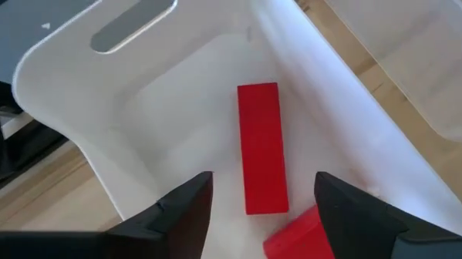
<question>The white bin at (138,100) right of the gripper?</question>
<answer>No.</answer>
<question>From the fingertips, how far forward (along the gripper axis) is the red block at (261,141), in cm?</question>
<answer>6.8</answer>
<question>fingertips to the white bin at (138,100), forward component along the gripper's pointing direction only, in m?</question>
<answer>0.100</answer>
